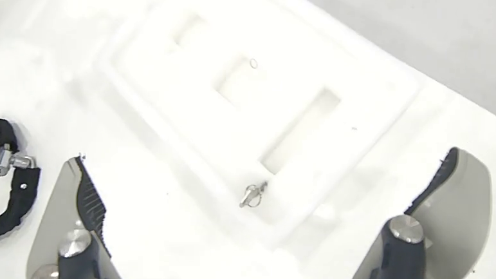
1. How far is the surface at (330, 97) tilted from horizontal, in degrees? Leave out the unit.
7
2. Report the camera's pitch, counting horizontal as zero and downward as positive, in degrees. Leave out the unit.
70
